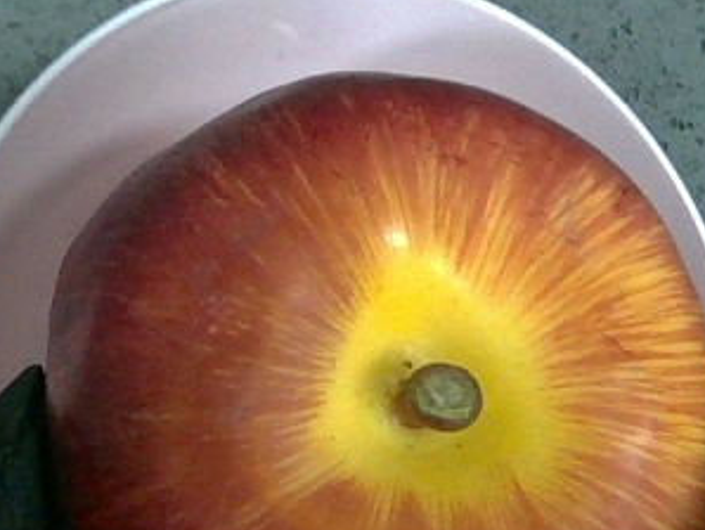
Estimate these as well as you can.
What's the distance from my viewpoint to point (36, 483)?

83mm

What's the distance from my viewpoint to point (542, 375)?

86mm

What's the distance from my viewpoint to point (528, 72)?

157mm

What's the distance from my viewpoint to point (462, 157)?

90mm

